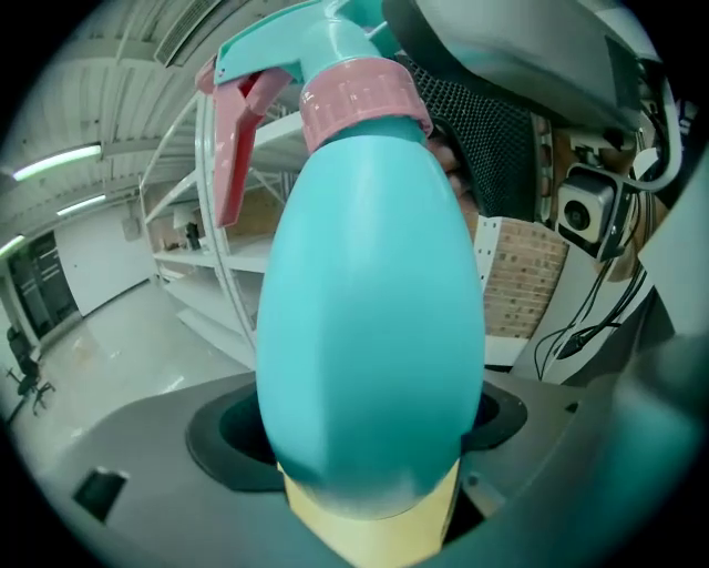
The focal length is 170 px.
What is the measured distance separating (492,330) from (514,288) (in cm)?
34.9

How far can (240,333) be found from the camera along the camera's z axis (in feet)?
2.700

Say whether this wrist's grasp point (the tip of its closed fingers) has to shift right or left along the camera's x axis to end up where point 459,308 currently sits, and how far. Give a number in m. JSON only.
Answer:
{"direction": "right", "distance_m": 0.026}

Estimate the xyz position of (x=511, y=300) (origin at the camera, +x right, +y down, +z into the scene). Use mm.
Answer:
(1029, 110, 908)

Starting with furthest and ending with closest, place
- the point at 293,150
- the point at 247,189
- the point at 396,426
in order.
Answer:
the point at 247,189, the point at 293,150, the point at 396,426

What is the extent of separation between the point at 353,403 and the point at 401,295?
0.124ft

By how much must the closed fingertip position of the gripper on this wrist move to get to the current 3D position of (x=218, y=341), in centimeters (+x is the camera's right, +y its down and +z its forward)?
(-129.1, 46.9, 111.0)

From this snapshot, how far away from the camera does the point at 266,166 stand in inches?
27.48

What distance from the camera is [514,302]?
0.905 meters

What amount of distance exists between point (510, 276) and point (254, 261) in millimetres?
1391

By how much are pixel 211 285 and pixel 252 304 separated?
2.722 feet

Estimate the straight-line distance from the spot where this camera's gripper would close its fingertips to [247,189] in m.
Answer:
1.589

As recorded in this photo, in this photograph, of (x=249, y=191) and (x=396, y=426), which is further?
(x=249, y=191)

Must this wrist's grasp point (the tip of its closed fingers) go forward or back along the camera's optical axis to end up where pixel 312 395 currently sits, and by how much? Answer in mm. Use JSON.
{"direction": "back", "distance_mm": 61}

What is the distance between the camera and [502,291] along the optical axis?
910mm

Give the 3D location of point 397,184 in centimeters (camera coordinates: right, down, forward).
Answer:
(1.3, -3.5, 5.3)

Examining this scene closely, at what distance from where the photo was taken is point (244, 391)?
61mm

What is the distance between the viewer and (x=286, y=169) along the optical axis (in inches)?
31.88

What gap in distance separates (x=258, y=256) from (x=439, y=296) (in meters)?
0.689

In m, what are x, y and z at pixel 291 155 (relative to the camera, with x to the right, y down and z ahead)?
(-0.297, -0.562, 0.601)

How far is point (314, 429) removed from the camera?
0.049 metres

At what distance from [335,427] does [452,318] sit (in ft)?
0.180

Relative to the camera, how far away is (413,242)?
0.165 feet

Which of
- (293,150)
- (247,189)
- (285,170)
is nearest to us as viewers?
(293,150)

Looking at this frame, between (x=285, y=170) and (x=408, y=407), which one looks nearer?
(x=408, y=407)

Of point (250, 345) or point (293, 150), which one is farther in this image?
point (250, 345)

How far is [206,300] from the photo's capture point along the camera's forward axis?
1.122 meters
